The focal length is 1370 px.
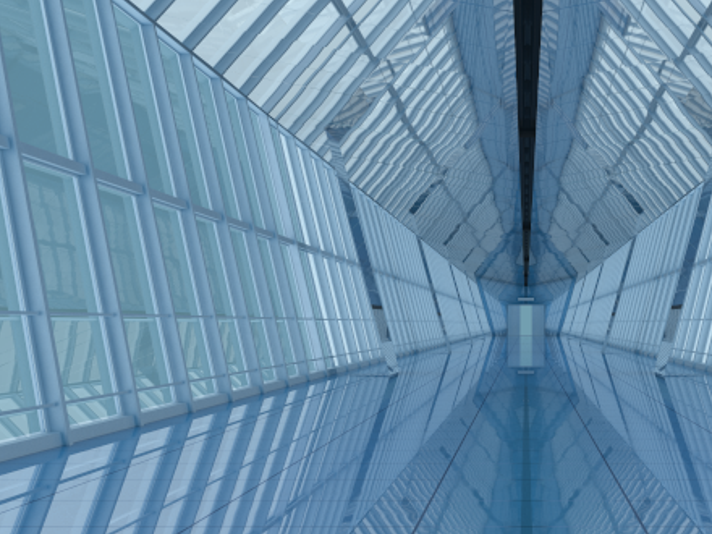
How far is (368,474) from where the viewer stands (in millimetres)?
8931

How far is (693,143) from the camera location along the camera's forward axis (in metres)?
26.3

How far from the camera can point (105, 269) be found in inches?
527

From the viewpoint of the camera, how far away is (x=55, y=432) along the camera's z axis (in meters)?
11.2

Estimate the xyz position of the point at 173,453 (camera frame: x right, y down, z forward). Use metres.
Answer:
(-1.22, 1.20, 10.49)

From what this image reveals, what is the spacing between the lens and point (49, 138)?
30034mm

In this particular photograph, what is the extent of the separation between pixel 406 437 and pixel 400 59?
5.84 meters

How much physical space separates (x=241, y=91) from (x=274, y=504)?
1583cm

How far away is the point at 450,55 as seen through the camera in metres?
15.3

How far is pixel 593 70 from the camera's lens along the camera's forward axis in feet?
52.3

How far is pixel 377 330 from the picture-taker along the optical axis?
25632mm

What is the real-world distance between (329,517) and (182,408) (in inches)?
320

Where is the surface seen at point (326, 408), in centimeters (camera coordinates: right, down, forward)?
(-28, 141, 1575)

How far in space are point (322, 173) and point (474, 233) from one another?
25.1 meters

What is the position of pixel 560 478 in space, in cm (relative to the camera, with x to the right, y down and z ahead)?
(122, 119, 861)

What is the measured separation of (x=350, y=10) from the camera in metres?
14.0

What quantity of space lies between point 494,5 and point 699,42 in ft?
13.5
